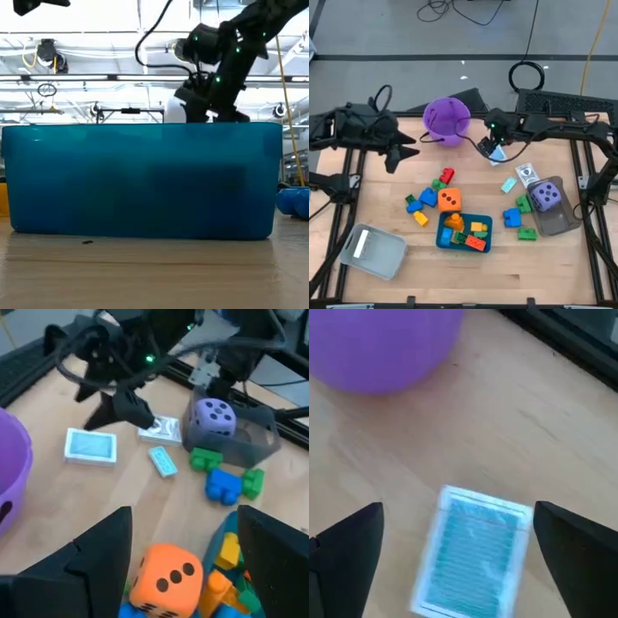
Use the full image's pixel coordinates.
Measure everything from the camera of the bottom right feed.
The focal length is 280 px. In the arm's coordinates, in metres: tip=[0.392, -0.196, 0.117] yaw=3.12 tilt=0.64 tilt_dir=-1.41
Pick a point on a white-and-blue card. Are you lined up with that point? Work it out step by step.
White-and-blue card: at (475, 549)
Going straight down, the gripper lands at: (463, 525)
Offset right in the image ≈ 0.007 m
Offset up in the image ≈ -0.017 m
Image right, in the arm's axes = (cos(yaw), sin(yaw)) = (cos(3.12), sin(3.12)) = (-1.000, 0.022)
Image up, in the arm's axes = (-sin(yaw), cos(yaw)) = (-0.022, -1.000)
Move = offset right × image right + offset up × image up = 0.007 × (-1.000, 0.022) + (-0.017) × (-0.022, -1.000) = (-0.007, 0.017) m
New position = tip + move = (0.392, -0.196) + (-0.007, 0.017) = (0.385, -0.179) m
Distance to move = √((-0.007)² + 0.017²) = 0.018 m
Lined up (within 0.02 m)? 0.018 < 0.02, so yes
